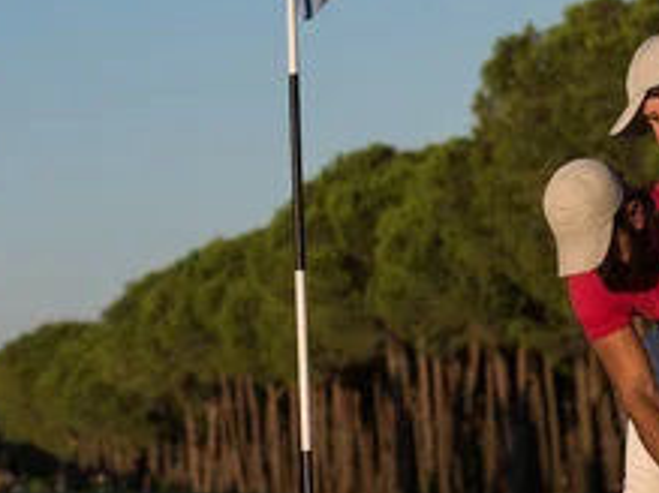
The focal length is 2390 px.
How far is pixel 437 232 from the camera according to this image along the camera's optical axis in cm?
7305

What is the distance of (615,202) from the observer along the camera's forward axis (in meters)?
8.57

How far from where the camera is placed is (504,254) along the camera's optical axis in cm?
6563

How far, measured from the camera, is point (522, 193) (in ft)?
202

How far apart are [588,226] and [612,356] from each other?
0.54m

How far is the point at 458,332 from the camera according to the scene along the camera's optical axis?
245 feet

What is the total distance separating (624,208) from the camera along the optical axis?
28.4ft

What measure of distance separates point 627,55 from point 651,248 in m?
48.5

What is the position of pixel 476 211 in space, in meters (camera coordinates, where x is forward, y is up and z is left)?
(67.91, 0.98, -4.18)

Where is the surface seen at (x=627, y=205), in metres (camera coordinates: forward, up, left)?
(8.67, 0.15, -1.08)

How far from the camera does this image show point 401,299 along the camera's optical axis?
74.2 m

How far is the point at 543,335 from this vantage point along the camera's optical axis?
66.2 metres

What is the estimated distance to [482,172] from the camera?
217ft

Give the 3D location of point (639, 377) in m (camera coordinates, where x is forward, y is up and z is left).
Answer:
(8.74, -0.48, -1.14)
